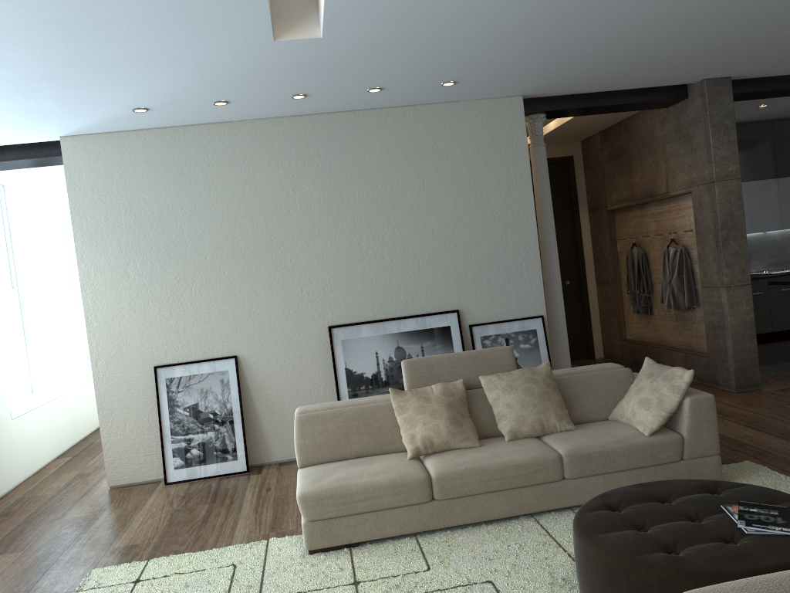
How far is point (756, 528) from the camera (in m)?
2.81
